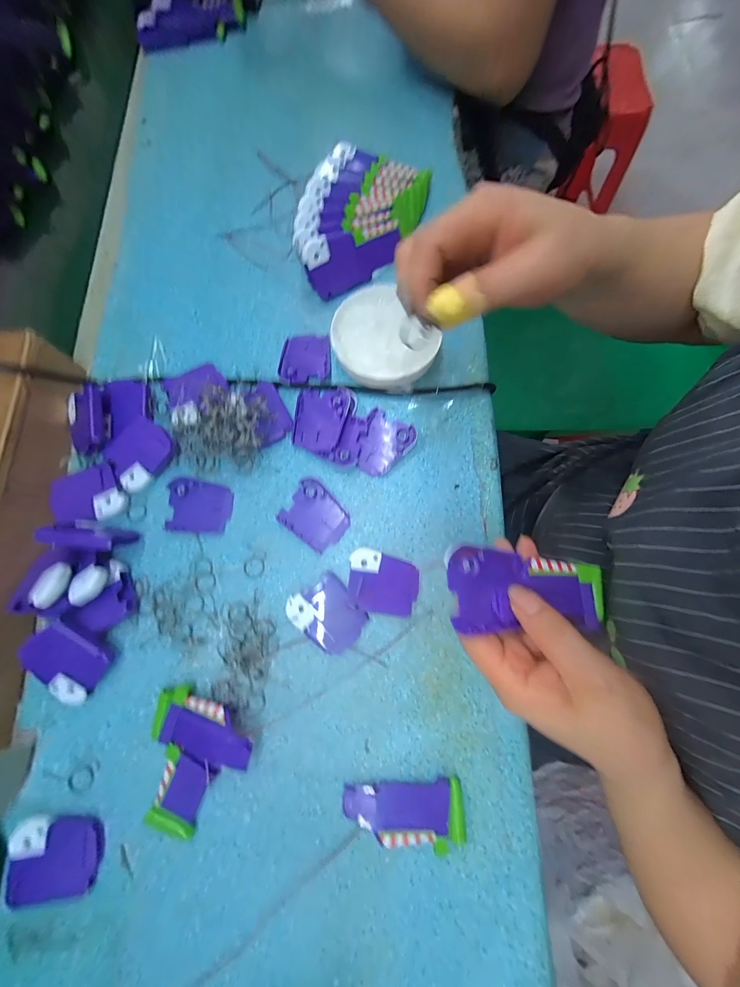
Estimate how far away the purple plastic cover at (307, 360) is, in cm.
35.1
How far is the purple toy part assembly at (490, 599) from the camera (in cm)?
21.8
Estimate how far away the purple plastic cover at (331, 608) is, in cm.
29.1
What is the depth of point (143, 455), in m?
0.310
